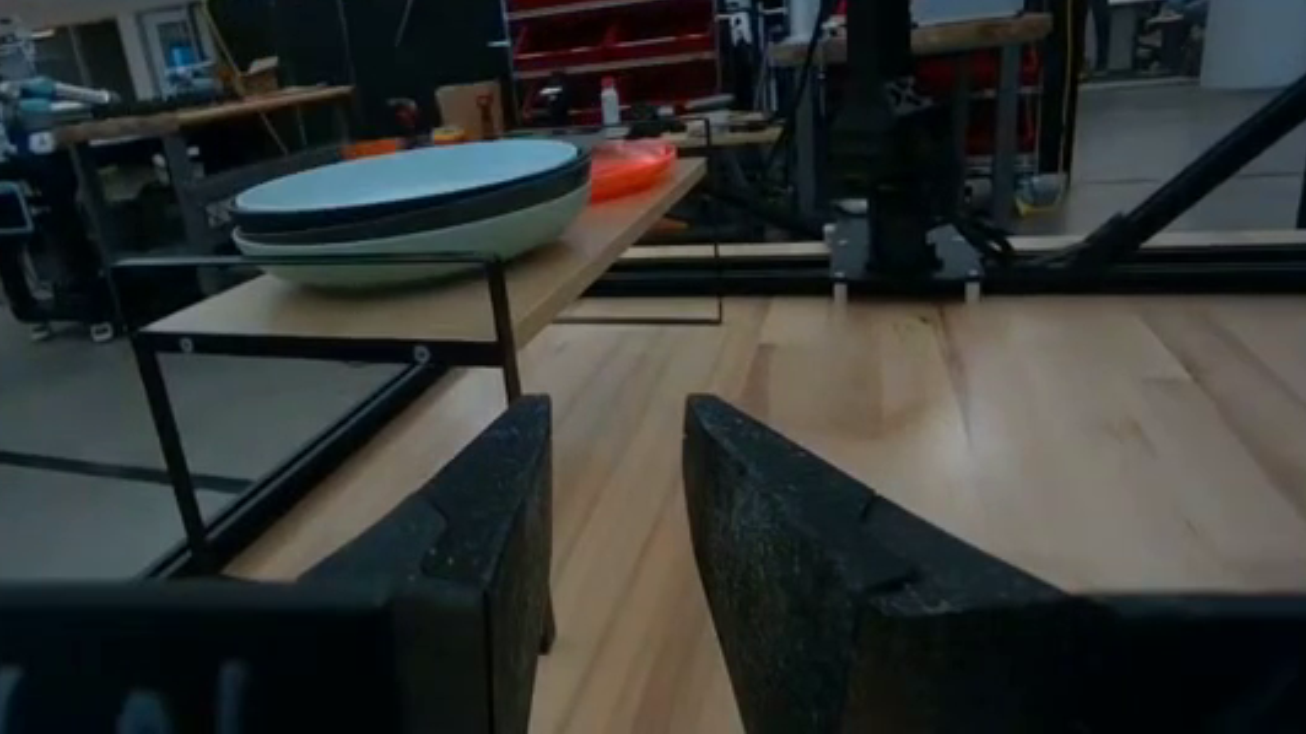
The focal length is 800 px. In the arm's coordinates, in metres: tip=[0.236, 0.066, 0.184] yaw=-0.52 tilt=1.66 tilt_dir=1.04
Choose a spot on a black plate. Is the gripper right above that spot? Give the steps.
Black plate: at (516, 195)
Where the gripper would land: below the picture
Gap right in the picture ~ -0.029 m
Gap up in the picture ~ 0.264 m
Picture right, in the arm's axes = (cos(yaw), sin(yaw)) = (cos(-0.52), sin(-0.52)) = (0.868, -0.497)
Picture up, in the arm's axes = (-sin(yaw), cos(yaw)) = (0.497, 0.868)
Move = gap right * picture right + gap up * picture up = -0.029 * (0.868, -0.497) + 0.264 * (0.497, 0.868) = (0.106, 0.244) m
New position = tip + move = (0.236, 0.066) + (0.106, 0.244) = (0.342, 0.310) m
Length of the move = sqrt(0.106**2 + 0.244**2) = 0.266 m
Lined up (within 0.02 m)? 0.266 >= 0.02, so no
